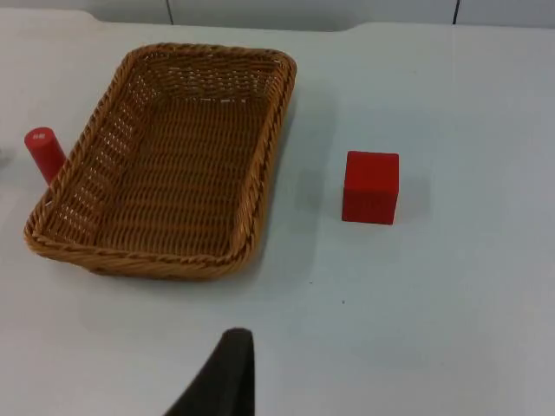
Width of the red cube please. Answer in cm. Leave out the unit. 5
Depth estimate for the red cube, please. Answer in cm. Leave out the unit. 48
